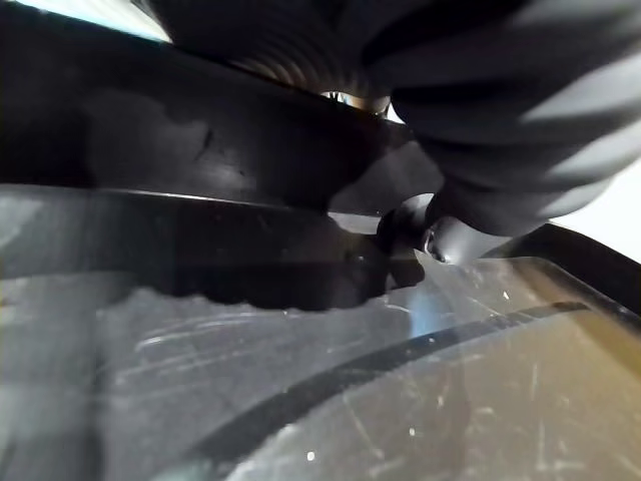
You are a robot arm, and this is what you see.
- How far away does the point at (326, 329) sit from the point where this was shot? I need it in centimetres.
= 10.3
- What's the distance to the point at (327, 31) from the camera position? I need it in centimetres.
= 10.0
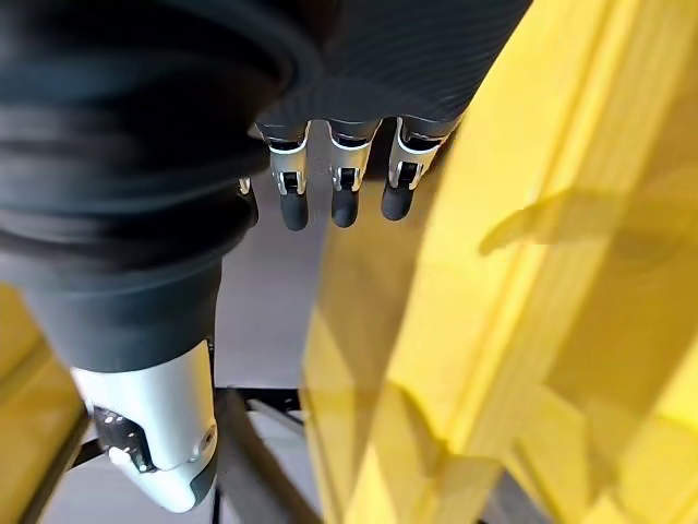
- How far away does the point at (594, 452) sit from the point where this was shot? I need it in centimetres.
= 19.5
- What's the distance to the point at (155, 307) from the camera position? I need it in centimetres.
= 6.5
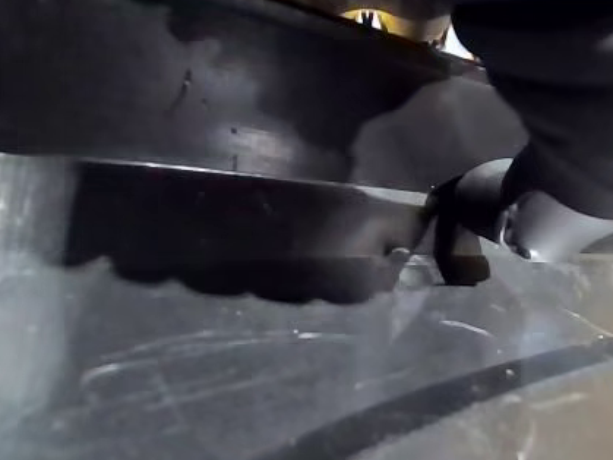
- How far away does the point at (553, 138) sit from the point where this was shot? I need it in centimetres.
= 7.3
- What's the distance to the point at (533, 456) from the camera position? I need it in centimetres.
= 9.6
